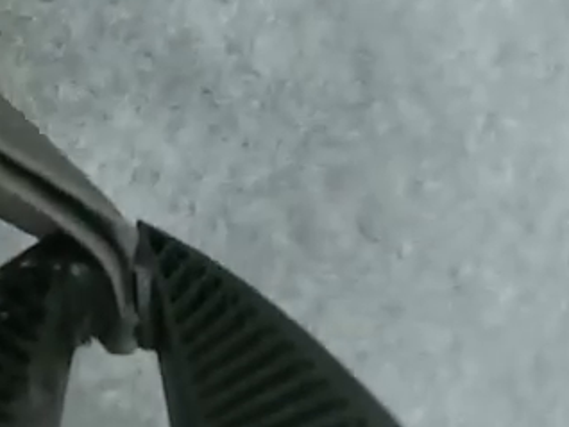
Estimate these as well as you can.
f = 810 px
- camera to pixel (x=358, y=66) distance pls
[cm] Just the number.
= 33
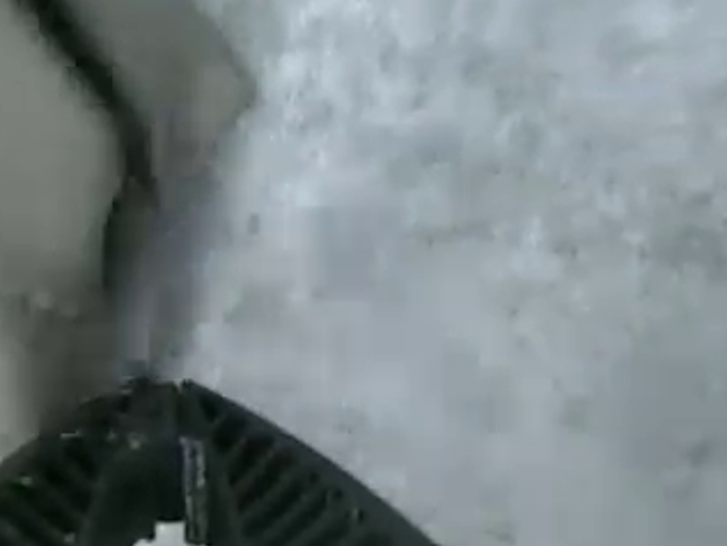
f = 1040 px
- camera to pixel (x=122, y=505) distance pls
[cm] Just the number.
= 11
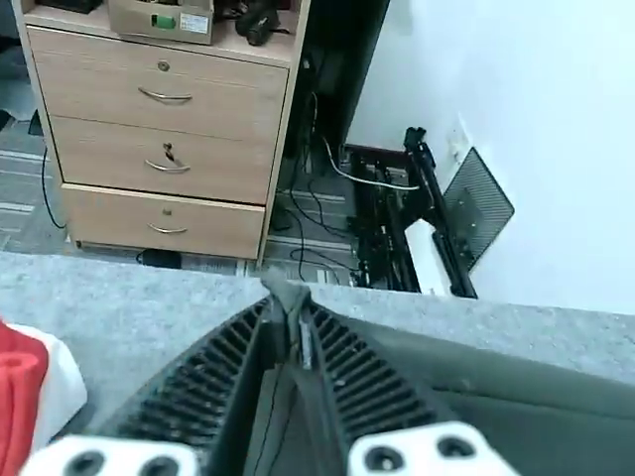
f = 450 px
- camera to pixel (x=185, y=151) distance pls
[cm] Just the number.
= 115
